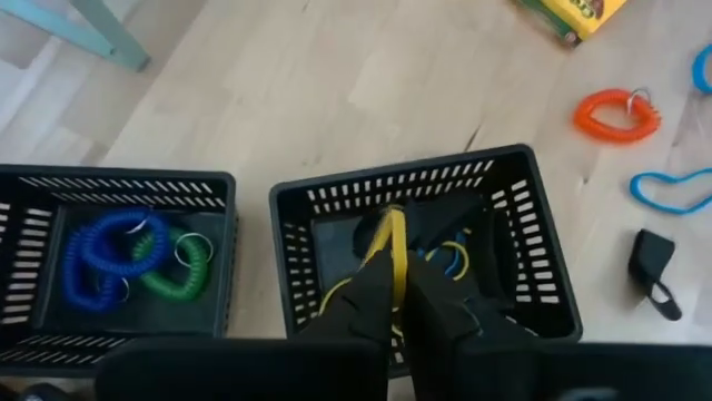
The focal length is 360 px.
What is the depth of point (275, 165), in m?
0.26
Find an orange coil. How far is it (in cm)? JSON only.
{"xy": [614, 96], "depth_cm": 26.9}
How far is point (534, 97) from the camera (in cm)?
27.5
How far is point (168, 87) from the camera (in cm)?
27.6
